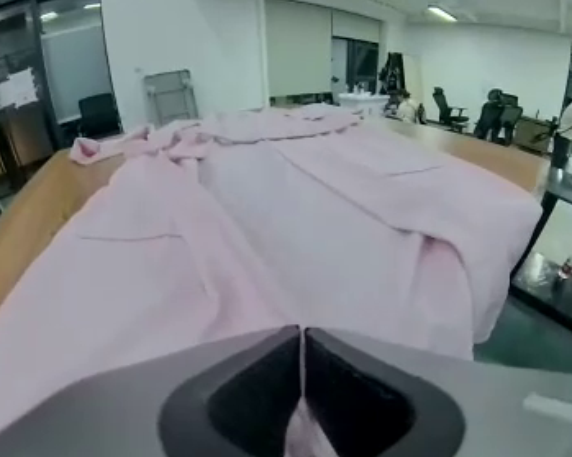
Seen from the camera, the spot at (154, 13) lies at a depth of 245.7 cm.
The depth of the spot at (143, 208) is 26.5 cm.
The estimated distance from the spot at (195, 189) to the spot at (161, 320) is 18.8 cm.
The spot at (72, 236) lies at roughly 21.9 cm from the camera.
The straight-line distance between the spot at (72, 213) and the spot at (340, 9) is 591.2 cm.
